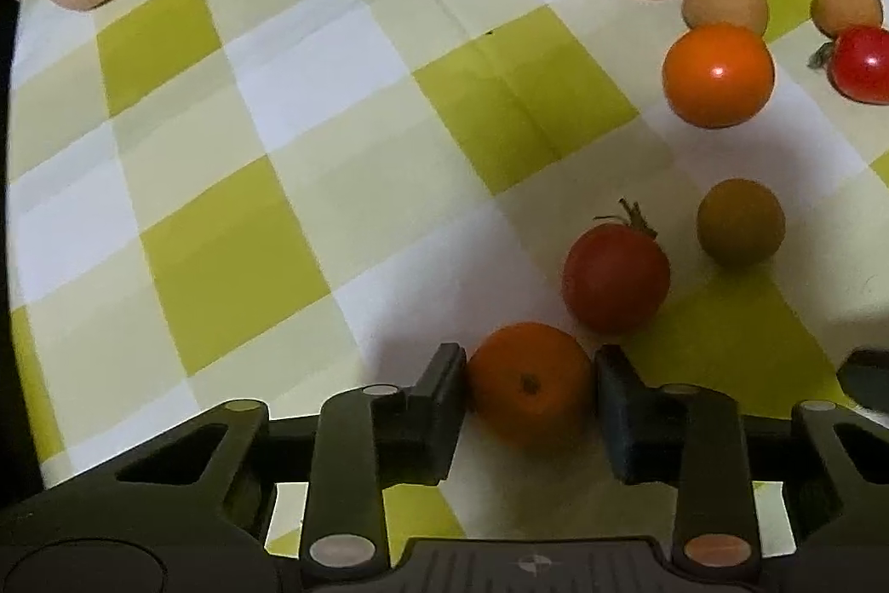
(1) To approach the red tomato at column 615, row 266, should a gripper at the image's centre head left or right in the picture?
Solution: right
(2) From the camera's view, the space between the small orange at column 529, row 382 and the brown round fruit at column 739, row 223 lies on which side of the brown round fruit at column 739, row 223, right or left?
Solution: left
(3) Should a gripper that must stay clear of the brown round fruit at column 739, row 223 avoid moving left from the small orange at column 529, row 382, as seen by the camera?
Solution: no
